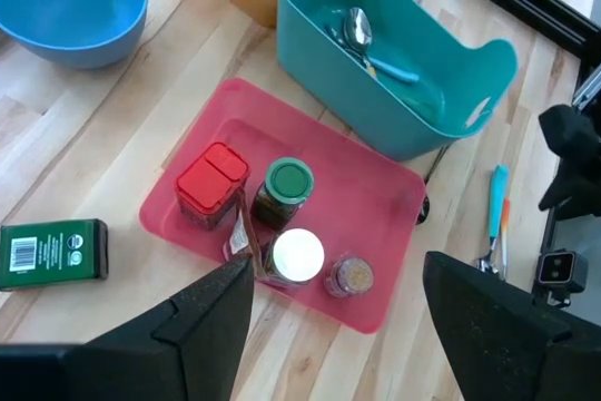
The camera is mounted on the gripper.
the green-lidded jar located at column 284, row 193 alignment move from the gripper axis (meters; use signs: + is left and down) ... 0.032, 0.044
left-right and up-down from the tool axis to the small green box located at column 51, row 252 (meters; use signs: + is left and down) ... 0.244, 0.097
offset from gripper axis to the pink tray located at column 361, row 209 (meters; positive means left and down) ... -0.055, 0.105
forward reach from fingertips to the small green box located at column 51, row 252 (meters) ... 0.193
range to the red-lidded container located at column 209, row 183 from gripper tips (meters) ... 0.242
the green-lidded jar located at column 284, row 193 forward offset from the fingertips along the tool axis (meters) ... 0.204
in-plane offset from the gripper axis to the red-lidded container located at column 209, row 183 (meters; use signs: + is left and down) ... 0.100, 0.039
